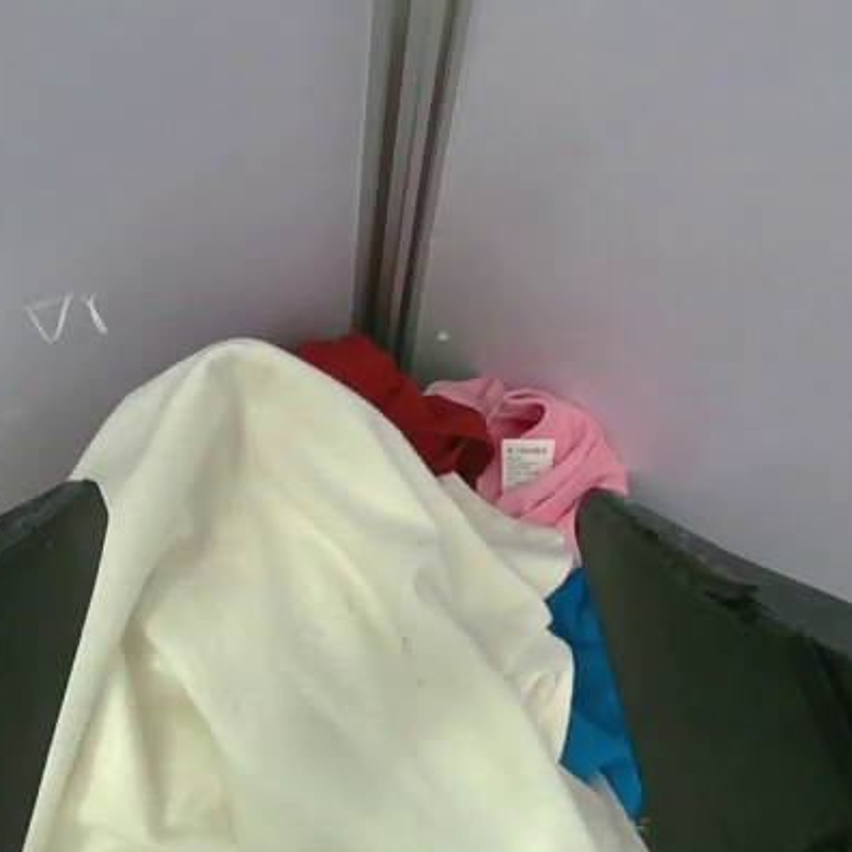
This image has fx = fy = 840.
the cloth near <446, 433> approach depth from fingertips - 162 millimeters.
left or right from the fingertips to the cloth near <446, 433> - Right.
